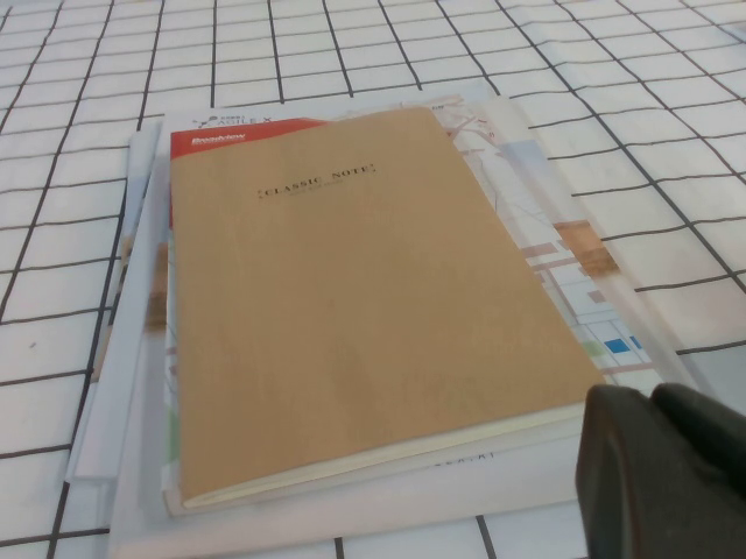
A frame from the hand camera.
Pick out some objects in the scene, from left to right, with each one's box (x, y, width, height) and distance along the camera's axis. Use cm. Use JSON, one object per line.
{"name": "white paper sheet", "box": [65, 123, 95, 359], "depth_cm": 44.6}
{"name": "brown notebook", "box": [171, 108, 430, 400], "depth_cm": 27.4}

